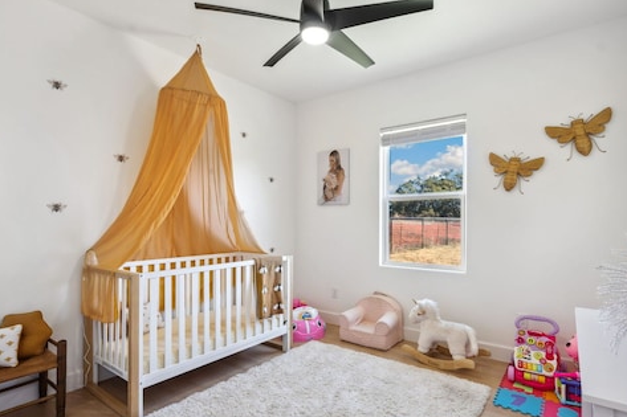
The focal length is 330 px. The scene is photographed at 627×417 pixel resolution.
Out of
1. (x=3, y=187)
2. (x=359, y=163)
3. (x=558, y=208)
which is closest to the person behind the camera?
(x=3, y=187)

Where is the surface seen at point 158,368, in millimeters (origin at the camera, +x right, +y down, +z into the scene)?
(-969, 1013, 2067)

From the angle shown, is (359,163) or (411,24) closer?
(411,24)

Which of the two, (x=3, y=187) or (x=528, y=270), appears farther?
(x=528, y=270)

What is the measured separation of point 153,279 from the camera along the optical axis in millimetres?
2044

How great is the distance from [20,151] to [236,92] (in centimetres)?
194

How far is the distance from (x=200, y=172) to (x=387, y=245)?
2.00m

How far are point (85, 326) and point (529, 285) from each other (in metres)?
3.44

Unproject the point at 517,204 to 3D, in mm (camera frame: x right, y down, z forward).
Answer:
(1708, -25, 2721)

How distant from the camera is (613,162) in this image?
2.37 metres

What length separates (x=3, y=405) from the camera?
206cm

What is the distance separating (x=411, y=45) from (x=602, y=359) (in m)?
2.53

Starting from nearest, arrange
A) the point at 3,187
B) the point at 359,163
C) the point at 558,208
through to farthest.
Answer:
the point at 3,187 < the point at 558,208 < the point at 359,163

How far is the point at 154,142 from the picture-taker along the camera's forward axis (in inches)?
103

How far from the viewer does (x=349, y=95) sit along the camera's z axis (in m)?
3.76

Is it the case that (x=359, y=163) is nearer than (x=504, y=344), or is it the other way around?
(x=504, y=344)

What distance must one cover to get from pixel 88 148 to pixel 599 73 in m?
3.79

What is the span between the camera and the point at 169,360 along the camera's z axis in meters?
2.11

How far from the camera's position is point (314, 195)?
13.2 feet

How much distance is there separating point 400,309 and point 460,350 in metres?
0.76

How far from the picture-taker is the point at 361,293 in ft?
11.8

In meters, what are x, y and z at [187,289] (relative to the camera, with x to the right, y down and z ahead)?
(-0.96, 0.63, 2.54)

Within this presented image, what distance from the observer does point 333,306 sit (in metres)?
3.79
